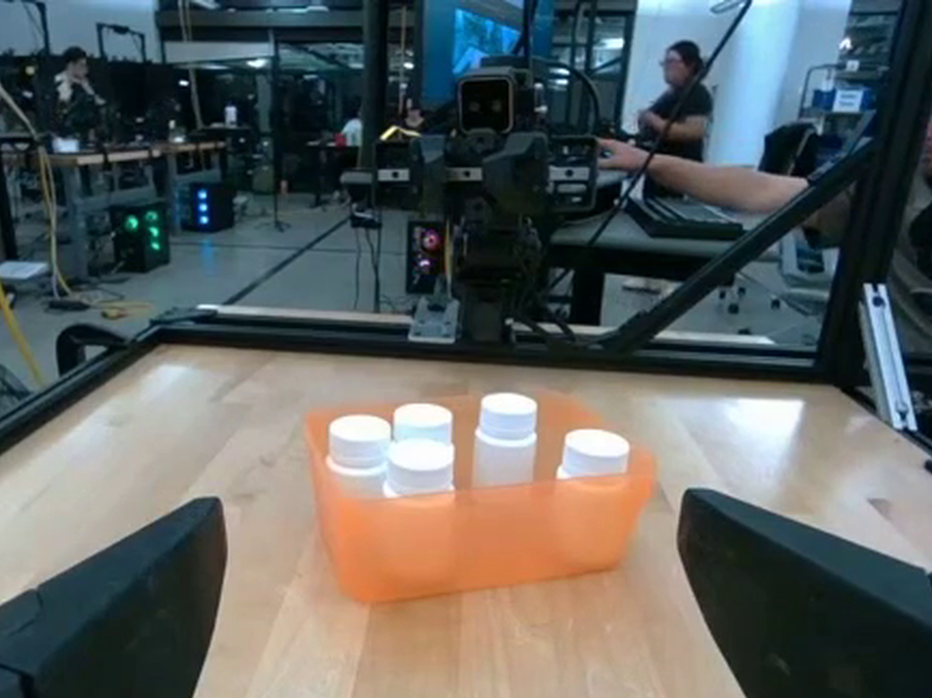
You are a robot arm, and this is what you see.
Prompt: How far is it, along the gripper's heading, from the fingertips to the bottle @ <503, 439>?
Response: That'd be 12 in.

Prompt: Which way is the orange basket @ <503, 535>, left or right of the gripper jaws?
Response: Confirmed: right.

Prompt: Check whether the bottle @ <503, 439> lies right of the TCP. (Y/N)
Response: Y.

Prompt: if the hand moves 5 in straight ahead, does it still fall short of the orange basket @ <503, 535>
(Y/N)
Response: Y.

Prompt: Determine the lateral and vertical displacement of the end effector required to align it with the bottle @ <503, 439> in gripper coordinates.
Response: It's 3 in to the right and 5 in down in the gripper's frame.

